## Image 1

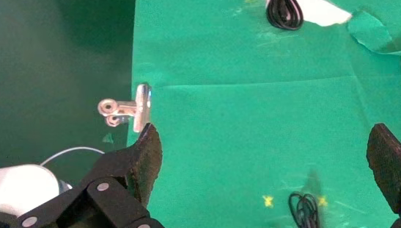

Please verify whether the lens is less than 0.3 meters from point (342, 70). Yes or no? no
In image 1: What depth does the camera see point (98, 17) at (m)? 1.514
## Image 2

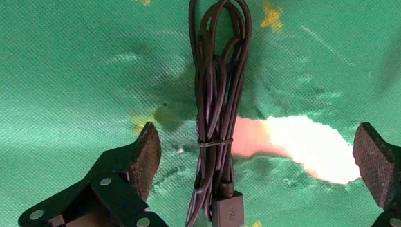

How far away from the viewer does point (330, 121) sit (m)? 0.165
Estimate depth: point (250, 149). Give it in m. 0.167
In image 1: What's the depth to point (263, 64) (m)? 0.493
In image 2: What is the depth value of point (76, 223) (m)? 0.098
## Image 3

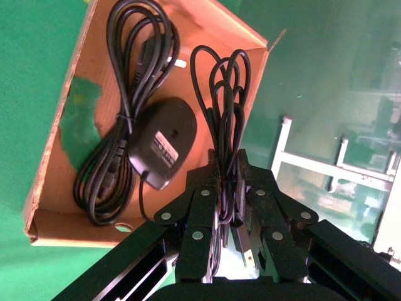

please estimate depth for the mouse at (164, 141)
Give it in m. 0.272
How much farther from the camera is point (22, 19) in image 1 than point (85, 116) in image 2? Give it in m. 1.366
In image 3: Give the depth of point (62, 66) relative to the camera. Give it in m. 0.232
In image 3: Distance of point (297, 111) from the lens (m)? 1.479
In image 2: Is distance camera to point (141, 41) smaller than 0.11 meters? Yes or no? no
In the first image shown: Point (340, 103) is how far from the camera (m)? 0.452
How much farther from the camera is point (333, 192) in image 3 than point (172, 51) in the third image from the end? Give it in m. 1.503
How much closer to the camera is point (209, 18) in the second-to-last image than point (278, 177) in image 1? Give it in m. 0.254
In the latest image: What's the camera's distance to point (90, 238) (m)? 0.225
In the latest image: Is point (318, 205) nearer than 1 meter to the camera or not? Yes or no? no
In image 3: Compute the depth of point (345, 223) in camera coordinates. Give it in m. 2.273
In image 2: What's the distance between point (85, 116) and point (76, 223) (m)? 0.071
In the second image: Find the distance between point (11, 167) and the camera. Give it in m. 0.163
